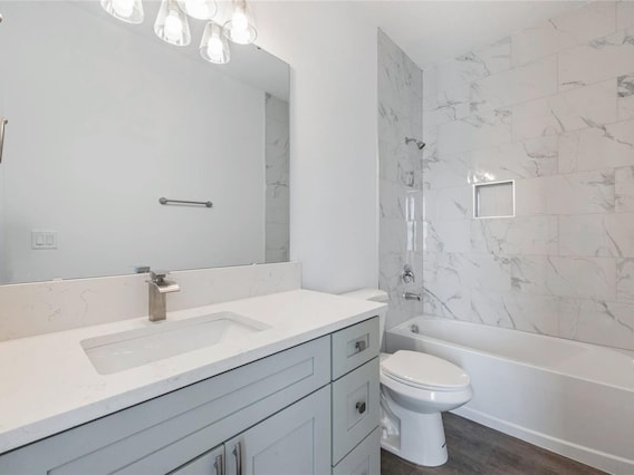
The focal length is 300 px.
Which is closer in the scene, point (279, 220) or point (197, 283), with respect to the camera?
point (197, 283)

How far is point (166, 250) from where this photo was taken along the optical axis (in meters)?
1.14

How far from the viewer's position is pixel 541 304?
6.98ft

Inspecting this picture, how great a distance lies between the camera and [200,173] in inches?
49.4

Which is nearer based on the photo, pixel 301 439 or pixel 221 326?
pixel 301 439

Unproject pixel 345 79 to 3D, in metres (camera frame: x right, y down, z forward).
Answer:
(0.19, -1.01, 1.91)

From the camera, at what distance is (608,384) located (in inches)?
57.2

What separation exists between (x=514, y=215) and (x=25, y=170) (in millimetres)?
2723

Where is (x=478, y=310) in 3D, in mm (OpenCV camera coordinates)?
(1336, 604, 2416)

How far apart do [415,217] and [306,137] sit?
1.42 m

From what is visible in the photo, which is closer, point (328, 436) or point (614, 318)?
point (328, 436)

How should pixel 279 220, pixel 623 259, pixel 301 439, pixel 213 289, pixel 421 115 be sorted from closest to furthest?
1. pixel 301 439
2. pixel 213 289
3. pixel 279 220
4. pixel 623 259
5. pixel 421 115

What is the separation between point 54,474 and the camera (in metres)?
0.49

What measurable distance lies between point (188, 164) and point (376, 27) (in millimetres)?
1862

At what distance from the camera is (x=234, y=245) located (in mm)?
1353

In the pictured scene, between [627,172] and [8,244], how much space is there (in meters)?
3.01

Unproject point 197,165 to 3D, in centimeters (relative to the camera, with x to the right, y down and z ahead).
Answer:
(-49, -29, 124)

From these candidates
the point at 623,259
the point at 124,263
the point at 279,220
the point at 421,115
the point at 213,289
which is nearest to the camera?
the point at 124,263

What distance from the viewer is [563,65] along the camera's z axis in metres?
2.05

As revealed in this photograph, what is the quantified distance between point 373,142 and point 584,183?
1.46 m

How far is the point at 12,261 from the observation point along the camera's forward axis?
865 millimetres

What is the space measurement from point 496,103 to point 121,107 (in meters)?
2.55

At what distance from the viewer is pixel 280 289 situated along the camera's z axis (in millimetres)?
1489
